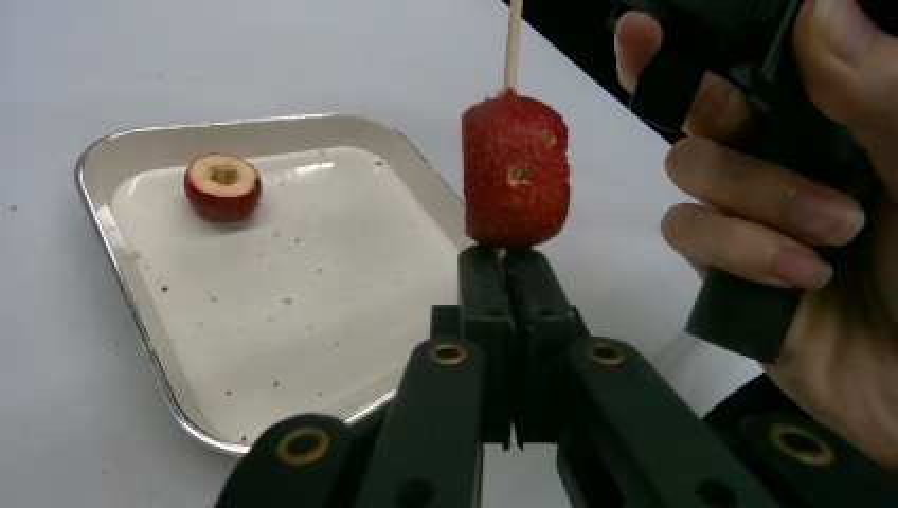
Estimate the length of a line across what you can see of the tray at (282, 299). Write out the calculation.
Actual size ~ 14.9 cm
Edges: (137, 317), (447, 187)
Size in the image = sqrt((447 - 137)**2 + (317 - 187)**2) = 336 px
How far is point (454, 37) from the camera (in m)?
0.439
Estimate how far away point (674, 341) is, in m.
0.260
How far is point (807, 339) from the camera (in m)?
0.125
